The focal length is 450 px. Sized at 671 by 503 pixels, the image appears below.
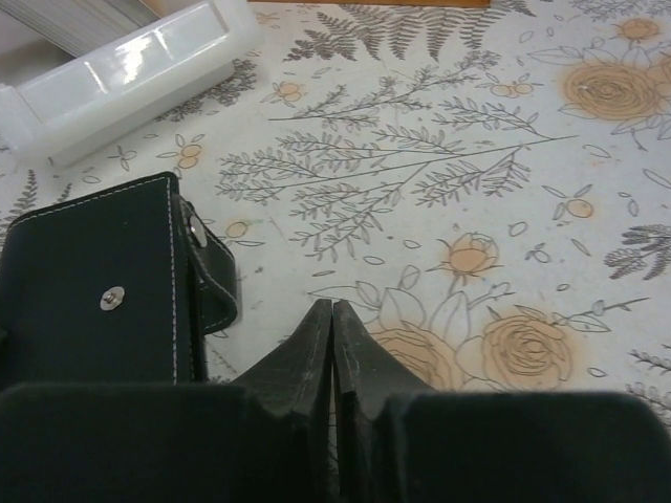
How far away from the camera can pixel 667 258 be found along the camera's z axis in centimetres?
15.2

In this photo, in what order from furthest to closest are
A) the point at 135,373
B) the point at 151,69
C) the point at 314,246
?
the point at 151,69 → the point at 314,246 → the point at 135,373

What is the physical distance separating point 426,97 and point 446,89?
0.037 ft

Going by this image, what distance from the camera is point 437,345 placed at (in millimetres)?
142

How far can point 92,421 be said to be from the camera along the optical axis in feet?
0.10

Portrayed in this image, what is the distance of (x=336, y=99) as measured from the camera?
8.81 inches

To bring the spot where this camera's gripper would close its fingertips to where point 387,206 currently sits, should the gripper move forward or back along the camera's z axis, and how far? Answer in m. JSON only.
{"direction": "forward", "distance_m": 0.029}

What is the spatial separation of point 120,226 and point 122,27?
0.605 ft

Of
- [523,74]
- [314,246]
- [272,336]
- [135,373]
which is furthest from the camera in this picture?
[523,74]

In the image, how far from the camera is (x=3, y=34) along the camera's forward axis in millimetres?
265

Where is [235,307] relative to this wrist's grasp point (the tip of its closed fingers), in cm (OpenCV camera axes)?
(-3.3, -0.1, 0.4)

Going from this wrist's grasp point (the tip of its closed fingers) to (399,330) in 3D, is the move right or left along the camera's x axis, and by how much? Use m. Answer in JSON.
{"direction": "right", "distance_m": 0.022}

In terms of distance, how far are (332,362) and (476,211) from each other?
0.09 metres

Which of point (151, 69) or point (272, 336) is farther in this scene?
point (151, 69)

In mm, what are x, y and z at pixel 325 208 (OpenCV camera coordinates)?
(-4, -17, 182)

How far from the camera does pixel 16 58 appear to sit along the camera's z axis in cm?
27.6

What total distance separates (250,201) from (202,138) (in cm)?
5.2

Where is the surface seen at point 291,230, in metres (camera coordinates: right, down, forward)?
(-0.017, -0.008, 0.177)

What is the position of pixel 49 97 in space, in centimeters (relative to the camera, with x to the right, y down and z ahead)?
(-11.4, -6.1, 18.0)

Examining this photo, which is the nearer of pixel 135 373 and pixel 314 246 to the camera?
pixel 135 373

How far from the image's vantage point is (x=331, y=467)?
12.4 centimetres

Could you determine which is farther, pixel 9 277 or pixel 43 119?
pixel 43 119

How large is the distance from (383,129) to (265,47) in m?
0.10

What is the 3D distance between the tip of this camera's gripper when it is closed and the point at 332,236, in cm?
3.5

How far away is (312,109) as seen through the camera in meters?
0.22

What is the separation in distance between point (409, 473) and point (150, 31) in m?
0.22

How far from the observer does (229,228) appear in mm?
181
